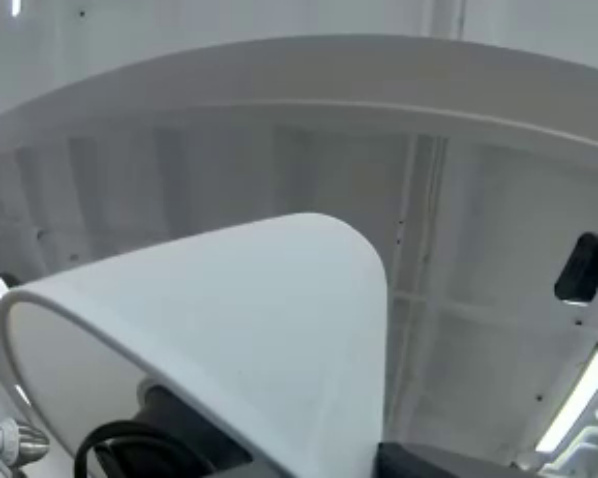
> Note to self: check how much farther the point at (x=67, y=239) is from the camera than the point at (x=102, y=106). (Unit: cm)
270 cm
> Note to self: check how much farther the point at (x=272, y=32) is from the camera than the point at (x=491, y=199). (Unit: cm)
46 cm
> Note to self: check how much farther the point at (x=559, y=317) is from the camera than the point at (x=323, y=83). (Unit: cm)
88 cm
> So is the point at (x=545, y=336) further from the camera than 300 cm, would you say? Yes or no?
no
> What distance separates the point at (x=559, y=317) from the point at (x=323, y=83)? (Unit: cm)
240 cm
